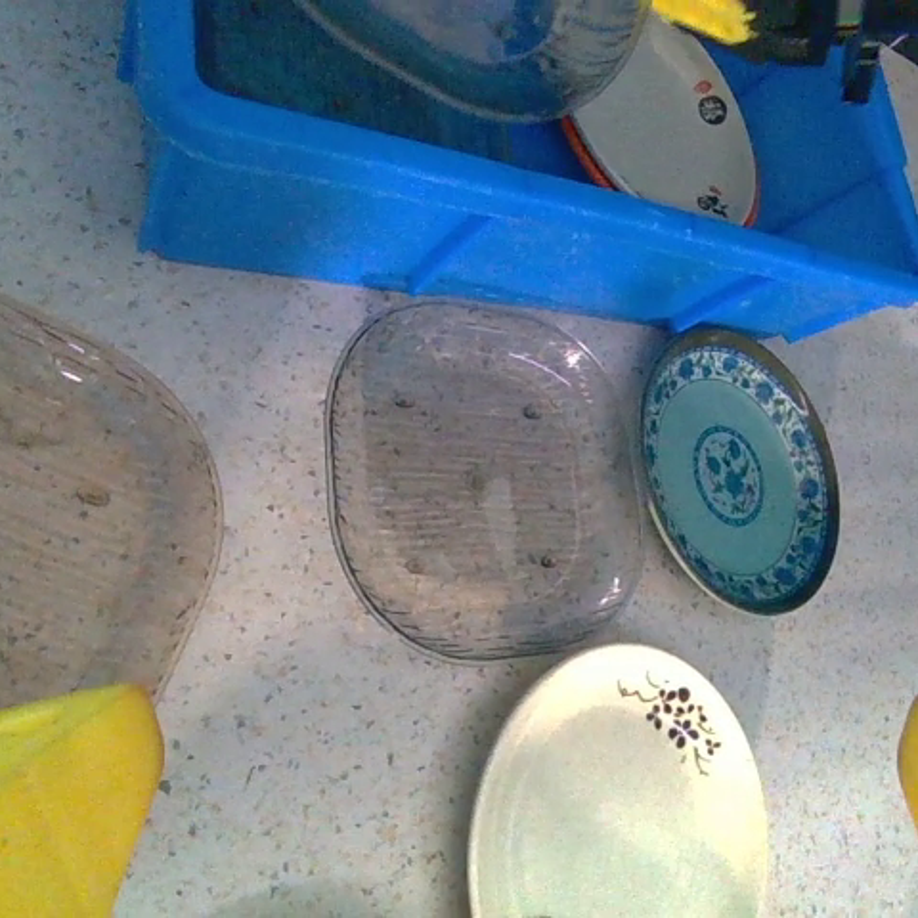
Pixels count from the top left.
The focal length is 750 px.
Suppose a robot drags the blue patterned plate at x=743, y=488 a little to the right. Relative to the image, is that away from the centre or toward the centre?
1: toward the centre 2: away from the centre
2
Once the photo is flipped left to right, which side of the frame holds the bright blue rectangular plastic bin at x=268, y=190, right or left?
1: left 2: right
2
